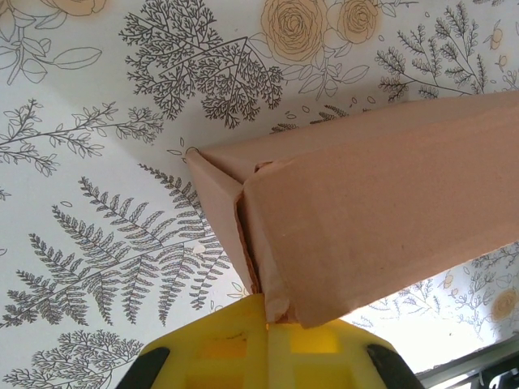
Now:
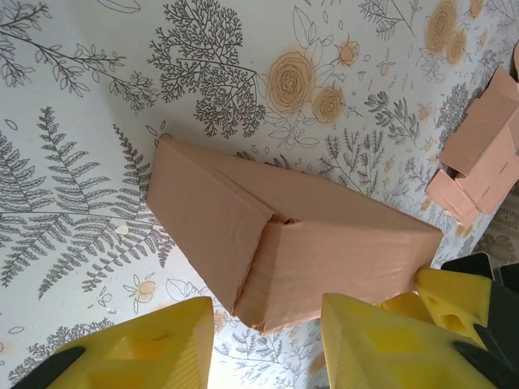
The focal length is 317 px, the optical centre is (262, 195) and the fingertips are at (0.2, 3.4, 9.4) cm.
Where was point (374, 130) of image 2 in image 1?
[446, 9]
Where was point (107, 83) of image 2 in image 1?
[114, 133]
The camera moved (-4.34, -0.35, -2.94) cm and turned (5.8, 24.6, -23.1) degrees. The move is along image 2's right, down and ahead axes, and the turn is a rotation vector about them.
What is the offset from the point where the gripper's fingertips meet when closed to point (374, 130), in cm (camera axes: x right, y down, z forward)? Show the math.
Match in image 1: (446, 9)
Lens distortion: small
With the camera's turn undone = (446, 9) rotated by (-5.8, -24.6, 23.1) degrees = (331, 120)
Shift in x = 331 - 374 = -43 px
Pixels from centre = 331 - 262 = 69 px
Depth = (focal length * move right - pixels from centre * move ahead) / shift = (317 * (-4.34) - 69 * (-2.94)) / (-43) = (-1375.78 - (-202.86)) / (-43) = -1172.92 / (-43) = 27.3 cm
Right of the camera = (x - centre x) * depth / focal length = (374 - 262) * 27.3 / 317 = 9.6 cm
Down from the camera = (y - centre y) * depth / focal length = (130 - 195) * 27.3 / 317 = -5.6 cm
From the fingertips = (right, down, depth) - fingertips = (9.6, -5.6, 27.3) - (0.2, 3.4, 9.4) = (9.4, -9.0, 17.9) cm
Between the fingers? no
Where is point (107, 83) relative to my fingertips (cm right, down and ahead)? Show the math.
Match in image 1: (114, 133)
Lens distortion: small
With the camera's turn undone = (114, 133) rotated by (-5.8, -24.6, 23.1) degrees = (-47, 47)
Shift in x = -47 - 107 = -154 px
Pixels from centre = -47 - 262 = -309 px
Depth = (focal length * move right - pixels from centre * move ahead) / shift = (317 * (-4.34) - (-309) * (-2.94)) / (-154) = (-1375.78 - 908.46) / (-154) = -2284.24 / (-154) = 14.8 cm
Right of the camera = (x - centre x) * depth / focal length = (107 - 262) * 14.8 / 317 = -7.2 cm
Down from the camera = (y - centre y) * depth / focal length = (83 - 195) * 14.8 / 317 = -5.2 cm
From the fingertips = (right, down, depth) - fingertips = (-7.2, -5.2, 14.8) - (0.2, 3.4, 9.4) = (-7.4, -8.6, 5.4) cm
Between the fingers? no
